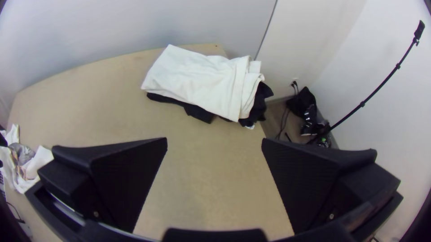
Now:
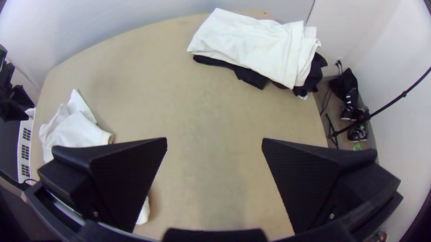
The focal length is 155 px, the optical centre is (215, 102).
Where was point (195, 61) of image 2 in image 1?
[148, 98]
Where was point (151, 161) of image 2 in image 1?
on the gripper
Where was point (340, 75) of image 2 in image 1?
[296, 95]
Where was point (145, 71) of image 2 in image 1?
[104, 107]
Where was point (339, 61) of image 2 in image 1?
[294, 82]
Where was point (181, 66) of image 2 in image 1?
[136, 104]
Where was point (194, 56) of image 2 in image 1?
[147, 94]
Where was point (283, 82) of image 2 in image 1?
[228, 116]
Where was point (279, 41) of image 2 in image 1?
[224, 78]
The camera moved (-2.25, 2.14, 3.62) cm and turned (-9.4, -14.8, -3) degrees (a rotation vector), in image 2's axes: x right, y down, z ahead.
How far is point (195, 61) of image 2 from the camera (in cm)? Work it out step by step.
Match in image 1: (148, 98)
Lens distortion: too large to triangulate
Estimated depth: about 38.4 cm
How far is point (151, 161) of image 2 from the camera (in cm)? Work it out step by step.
Match in image 1: it moves with the camera, so can't triangulate
Estimated depth: about 8.1 cm
